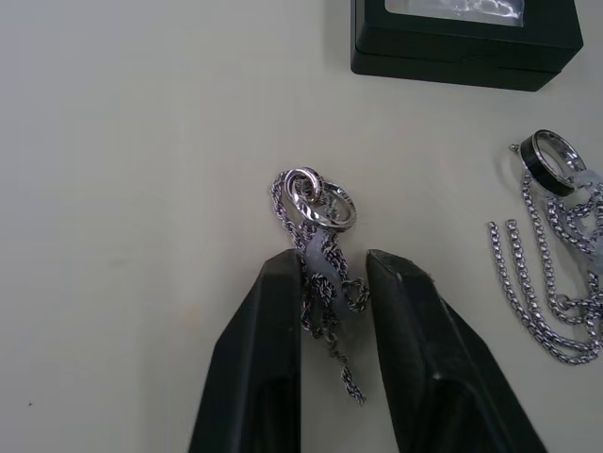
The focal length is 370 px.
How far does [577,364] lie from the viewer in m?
0.106

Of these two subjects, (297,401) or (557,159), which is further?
(557,159)

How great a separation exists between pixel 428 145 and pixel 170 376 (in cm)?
10.4

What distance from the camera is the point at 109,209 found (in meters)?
0.108

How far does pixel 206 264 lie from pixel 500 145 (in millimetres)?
104

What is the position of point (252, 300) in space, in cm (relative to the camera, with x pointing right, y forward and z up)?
(-1.0, 7.4, -1.5)

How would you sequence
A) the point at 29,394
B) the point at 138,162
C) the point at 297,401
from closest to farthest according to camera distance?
1. the point at 297,401
2. the point at 29,394
3. the point at 138,162

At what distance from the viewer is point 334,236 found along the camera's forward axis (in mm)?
103

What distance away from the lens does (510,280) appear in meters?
0.111

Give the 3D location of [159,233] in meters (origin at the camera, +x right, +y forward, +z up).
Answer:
(-0.041, 0.107, -0.002)

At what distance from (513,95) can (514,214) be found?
46 millimetres

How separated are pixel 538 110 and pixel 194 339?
0.137 metres

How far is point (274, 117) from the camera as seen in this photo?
121mm

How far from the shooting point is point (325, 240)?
102 mm

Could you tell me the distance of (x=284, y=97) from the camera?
12.4 centimetres

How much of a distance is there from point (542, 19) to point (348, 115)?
0.230ft

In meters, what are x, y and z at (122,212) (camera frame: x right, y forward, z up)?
(-0.052, 0.108, 0.004)

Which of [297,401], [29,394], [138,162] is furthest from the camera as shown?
[138,162]

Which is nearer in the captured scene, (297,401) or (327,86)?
(297,401)

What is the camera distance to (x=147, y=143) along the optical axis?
0.115 meters

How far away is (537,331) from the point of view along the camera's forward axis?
107 millimetres
